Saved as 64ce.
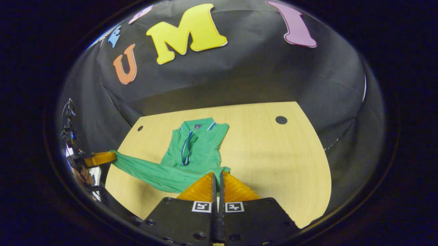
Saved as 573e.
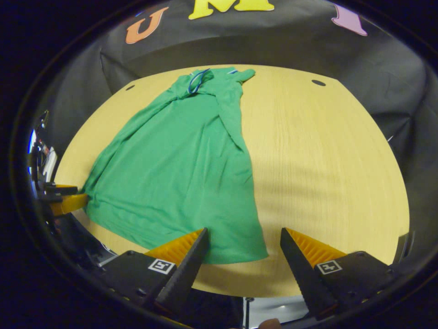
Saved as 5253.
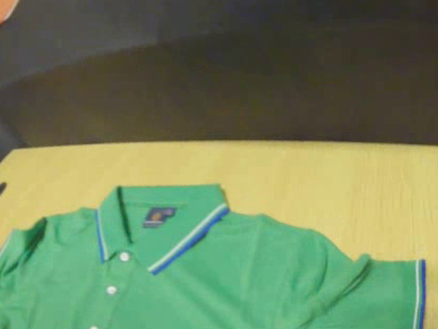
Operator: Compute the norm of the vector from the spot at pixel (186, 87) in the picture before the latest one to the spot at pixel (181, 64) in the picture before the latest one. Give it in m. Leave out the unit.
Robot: 0.377
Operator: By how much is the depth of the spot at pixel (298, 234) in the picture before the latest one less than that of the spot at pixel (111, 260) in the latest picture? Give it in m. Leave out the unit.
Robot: 0.236
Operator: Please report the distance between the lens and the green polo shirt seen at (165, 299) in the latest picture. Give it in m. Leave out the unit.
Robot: 0.281
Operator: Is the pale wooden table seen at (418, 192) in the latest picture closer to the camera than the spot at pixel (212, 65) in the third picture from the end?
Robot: yep
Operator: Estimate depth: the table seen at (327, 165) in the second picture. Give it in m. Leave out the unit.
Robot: 0.187
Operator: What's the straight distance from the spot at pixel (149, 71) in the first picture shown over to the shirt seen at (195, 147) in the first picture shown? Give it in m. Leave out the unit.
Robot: 0.501
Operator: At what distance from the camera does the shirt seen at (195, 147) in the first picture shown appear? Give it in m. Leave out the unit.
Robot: 0.410
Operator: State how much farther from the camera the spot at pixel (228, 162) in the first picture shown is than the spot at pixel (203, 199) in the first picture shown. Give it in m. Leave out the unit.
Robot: 0.269
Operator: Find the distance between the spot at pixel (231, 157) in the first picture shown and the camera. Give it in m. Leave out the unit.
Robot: 0.357
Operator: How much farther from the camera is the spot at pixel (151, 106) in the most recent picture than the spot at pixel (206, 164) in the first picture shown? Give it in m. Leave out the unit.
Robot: 0.125
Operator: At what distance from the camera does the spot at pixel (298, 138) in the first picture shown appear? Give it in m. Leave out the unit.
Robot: 0.338
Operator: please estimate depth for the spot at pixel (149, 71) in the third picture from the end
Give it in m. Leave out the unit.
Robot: 0.422
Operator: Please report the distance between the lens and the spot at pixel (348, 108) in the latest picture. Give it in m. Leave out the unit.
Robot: 0.357
